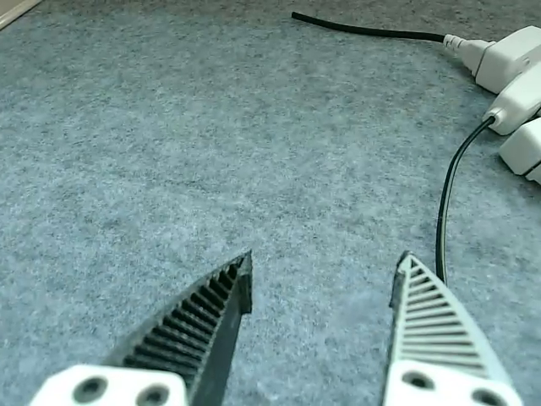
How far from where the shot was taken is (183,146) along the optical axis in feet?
0.826

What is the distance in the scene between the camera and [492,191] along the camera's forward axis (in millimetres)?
222

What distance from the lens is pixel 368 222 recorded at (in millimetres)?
212

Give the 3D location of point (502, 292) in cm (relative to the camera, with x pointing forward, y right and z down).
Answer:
(18.7, 11.3, 4.3)

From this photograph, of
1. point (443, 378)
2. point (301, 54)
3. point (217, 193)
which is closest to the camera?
point (443, 378)

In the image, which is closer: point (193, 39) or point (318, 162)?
point (318, 162)

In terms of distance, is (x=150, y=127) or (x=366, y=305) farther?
(x=150, y=127)

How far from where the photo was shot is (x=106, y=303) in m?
0.192

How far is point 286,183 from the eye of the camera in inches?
9.09

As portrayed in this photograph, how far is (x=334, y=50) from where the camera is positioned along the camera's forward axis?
308 millimetres

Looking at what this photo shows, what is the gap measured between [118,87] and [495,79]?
0.889 ft

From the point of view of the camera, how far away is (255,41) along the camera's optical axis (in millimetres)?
319

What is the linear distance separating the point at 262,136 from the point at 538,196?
0.168m

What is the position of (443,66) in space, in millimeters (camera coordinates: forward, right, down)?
(290, 131, -104)

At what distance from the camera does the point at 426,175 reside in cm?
23.0

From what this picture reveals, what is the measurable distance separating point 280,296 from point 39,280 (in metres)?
0.127

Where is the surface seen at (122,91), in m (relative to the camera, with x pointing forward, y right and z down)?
(0.288, -0.112, -0.084)

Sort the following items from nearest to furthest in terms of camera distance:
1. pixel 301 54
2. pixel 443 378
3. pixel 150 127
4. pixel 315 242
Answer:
1. pixel 443 378
2. pixel 315 242
3. pixel 150 127
4. pixel 301 54

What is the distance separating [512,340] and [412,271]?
107 mm

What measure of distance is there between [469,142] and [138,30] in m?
0.283

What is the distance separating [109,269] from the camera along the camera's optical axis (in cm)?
20.2

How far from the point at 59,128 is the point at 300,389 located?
0.230 metres
